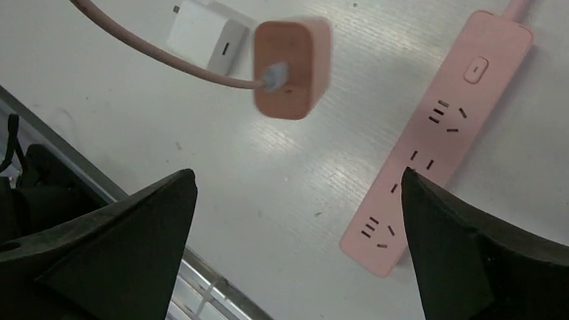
Question: Destination is the pink plug block near column 292, row 68. Moving the white adapter near column 212, row 39 there: closer to the camera or farther from the camera?
Answer: closer

Question: I need the pink power strip near column 439, row 139 at the pink plug block near column 292, row 68. Do I move it left or right in the picture?
Answer: left

Question: To narrow the gripper's gap from the white adapter near column 212, row 39, is a move to the left or to the right needed?
Answer: left

Question: Depth from the camera, the pink power strip near column 439, row 139 as reference: is the pink plug block near column 292, row 68 closer or farther?
Answer: closer

Question: The pink plug block near column 292, row 68 remains still. In the picture, must the pink power strip near column 439, row 139 travel down or up to get to it?
Answer: up

Question: Compared with the pink power strip near column 439, row 139, is the white adapter near column 212, row 39 down or up in the picture?
Answer: up

